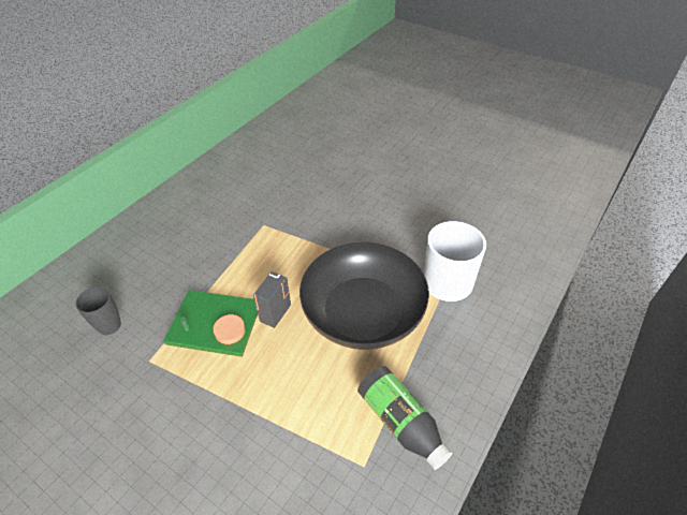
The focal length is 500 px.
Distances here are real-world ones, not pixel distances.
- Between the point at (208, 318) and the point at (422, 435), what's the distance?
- 368 mm
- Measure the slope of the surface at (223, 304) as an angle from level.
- 0 degrees
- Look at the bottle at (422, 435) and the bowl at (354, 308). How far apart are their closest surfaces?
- 29 mm
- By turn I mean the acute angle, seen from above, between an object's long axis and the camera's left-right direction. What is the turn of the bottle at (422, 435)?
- 53 degrees
